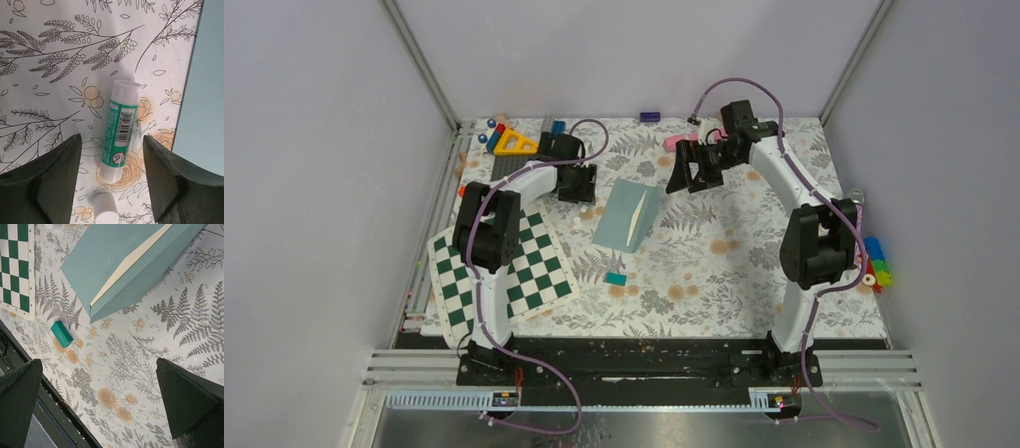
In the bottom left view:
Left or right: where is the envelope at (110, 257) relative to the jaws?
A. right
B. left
A

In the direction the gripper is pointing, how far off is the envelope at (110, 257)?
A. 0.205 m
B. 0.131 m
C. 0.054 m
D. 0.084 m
A

